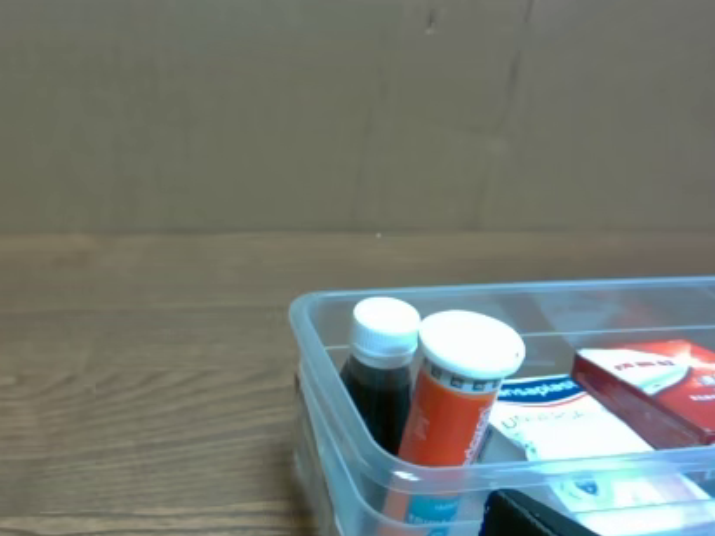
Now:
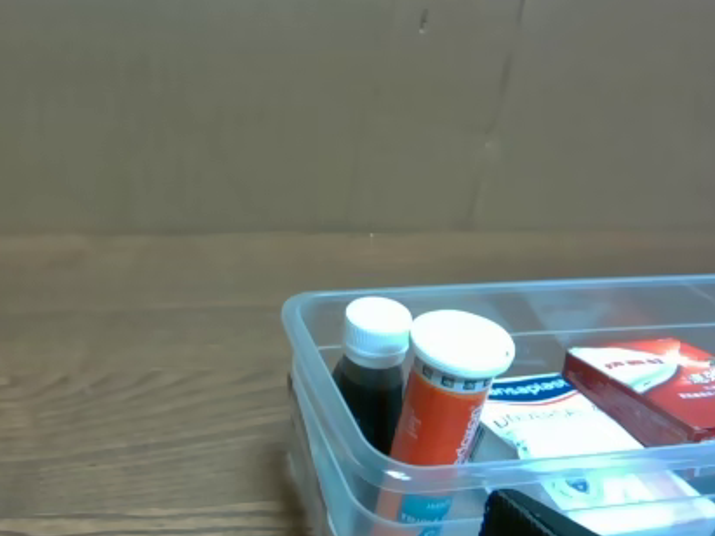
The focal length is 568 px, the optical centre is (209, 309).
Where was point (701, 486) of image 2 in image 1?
[712, 489]
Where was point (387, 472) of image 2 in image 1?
[394, 472]
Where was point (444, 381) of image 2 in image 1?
[453, 382]
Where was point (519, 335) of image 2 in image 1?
[528, 335]
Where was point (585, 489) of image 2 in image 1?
[594, 491]
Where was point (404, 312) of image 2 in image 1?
[412, 312]
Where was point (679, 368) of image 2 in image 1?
[690, 369]
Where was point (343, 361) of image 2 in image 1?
[351, 361]
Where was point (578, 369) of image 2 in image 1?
[587, 371]
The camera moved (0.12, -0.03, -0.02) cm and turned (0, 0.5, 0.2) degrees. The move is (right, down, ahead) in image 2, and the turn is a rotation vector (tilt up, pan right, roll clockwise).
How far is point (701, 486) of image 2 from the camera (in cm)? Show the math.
Same point in image 1: (712, 489)
Lens distortion: too large to triangulate
Depth by eye ≈ 22.6 cm
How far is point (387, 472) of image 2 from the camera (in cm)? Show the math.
Same point in image 1: (394, 472)
Lens distortion: small
With the camera's turn undone = (394, 472) rotated by (0, -0.5, -0.2) degrees = (389, 471)
Disparity in x = 389 − 387 = 2 px, too small to triangulate
Depth by eye ≈ 19.6 cm
